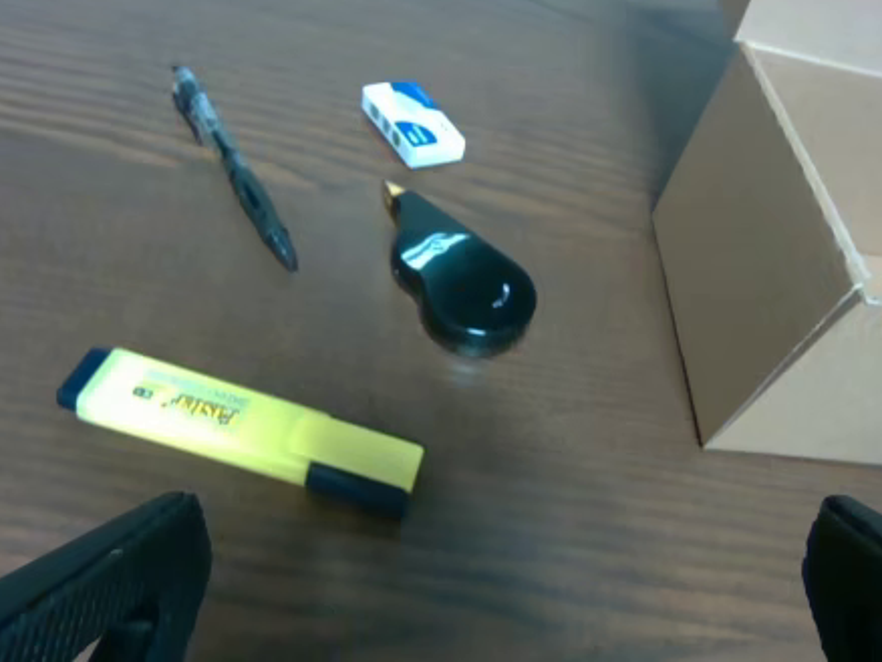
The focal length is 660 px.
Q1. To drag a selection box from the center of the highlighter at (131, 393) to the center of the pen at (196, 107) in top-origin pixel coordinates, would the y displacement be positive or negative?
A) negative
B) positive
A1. A

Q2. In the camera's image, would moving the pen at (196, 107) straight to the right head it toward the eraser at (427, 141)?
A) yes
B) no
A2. A

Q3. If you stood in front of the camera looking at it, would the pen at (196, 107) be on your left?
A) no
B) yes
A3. A

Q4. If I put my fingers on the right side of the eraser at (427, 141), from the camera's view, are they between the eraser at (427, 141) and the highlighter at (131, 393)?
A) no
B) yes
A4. A

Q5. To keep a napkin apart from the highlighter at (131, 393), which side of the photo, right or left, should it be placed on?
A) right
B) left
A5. A

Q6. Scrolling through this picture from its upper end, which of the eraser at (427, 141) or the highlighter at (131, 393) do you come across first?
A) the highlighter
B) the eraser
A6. B

